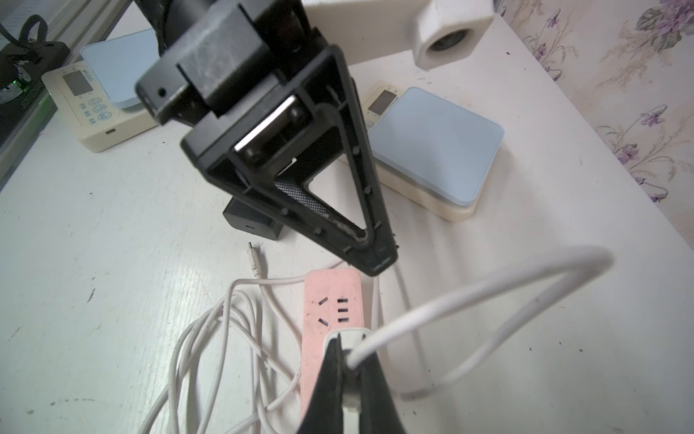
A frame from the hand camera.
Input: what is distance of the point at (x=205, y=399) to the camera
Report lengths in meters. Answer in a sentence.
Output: The point at (x=205, y=399) lies at roughly 0.169 m from the camera.
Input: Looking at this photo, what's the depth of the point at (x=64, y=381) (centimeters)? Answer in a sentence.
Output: The distance between the lens and the point at (x=64, y=381) is 16.9 cm.
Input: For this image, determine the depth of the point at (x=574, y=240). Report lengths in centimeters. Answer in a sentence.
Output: In this image, the depth of the point at (x=574, y=240) is roughly 25.6 cm.
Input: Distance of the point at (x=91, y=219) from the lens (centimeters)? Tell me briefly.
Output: The point at (x=91, y=219) sits 22.7 cm from the camera.
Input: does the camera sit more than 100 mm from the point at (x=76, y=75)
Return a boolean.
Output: True
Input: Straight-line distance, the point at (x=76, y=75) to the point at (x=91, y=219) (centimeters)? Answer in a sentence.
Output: The Euclidean distance from the point at (x=76, y=75) to the point at (x=91, y=219) measures 19.2 cm.
